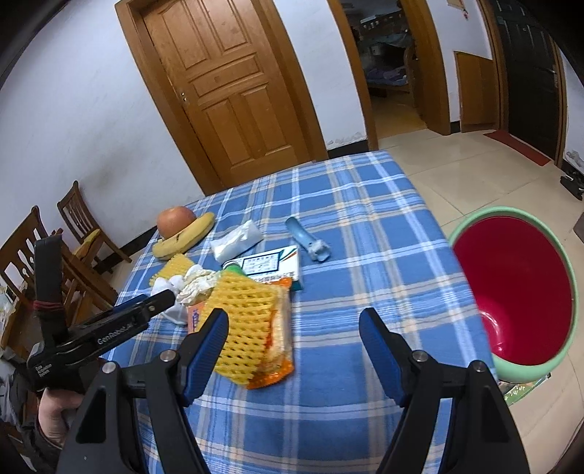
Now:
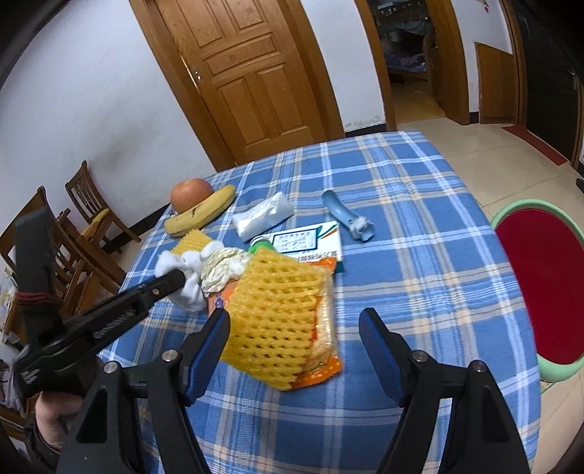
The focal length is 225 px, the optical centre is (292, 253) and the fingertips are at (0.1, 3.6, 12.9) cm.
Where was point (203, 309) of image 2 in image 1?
[186, 322]
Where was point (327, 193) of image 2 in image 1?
[290, 219]
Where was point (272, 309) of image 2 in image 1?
[233, 320]
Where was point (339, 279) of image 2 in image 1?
[297, 296]
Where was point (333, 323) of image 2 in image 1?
[287, 332]
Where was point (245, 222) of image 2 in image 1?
[221, 247]
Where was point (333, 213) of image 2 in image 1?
[296, 237]
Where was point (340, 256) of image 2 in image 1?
[297, 276]
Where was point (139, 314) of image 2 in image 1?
[139, 326]
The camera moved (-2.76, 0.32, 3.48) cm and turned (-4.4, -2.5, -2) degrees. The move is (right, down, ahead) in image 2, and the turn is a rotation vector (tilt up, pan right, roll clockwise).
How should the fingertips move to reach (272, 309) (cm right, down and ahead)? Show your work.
Match in image 1: (233, 320)
Lens distortion: too large to triangulate
Depth by eye ≈ 13.6 cm
Right of the camera = (x - centre x) * depth / focal length = (272 - 292) * 13.6 / 225 = -1.2 cm
Down from the camera = (y - centre y) * depth / focal length = (309 - 253) * 13.6 / 225 = 3.4 cm
Offset = (right, down, depth) - fingertips = (-1.2, 3.4, 13.6) - (0.1, 3.6, 12.9) = (-1.3, -0.2, 0.7) cm
Between the fingers? maybe
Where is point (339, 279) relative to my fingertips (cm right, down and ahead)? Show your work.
Match in image 1: (297, 296)
Lens distortion: small
With the camera's turn undone = (297, 296) rotated by (4.4, 2.5, 2) degrees = (306, 279)
Disparity in x = 306 - 339 = -33 px
Pixels from centre = 306 - 292 = 14 px
Depth = (focal length * move right - pixels from centre * move ahead) / disparity = (225 * (-2.76) - 14 * 3.48) / (-33) = (-621 - 48.72) / (-33) = -669.72 / (-33) = 20.3 cm
Right of the camera = (x - centre x) * depth / focal length = (339 - 292) * 20.3 / 225 = 4.2 cm
Down from the camera = (y - centre y) * depth / focal length = (279 - 253) * 20.3 / 225 = 2.3 cm
Offset = (right, down, depth) - fingertips = (4.2, 2.3, 20.3) - (0.1, 3.6, 12.9) = (4.1, -1.3, 7.4) cm
Between the fingers? no
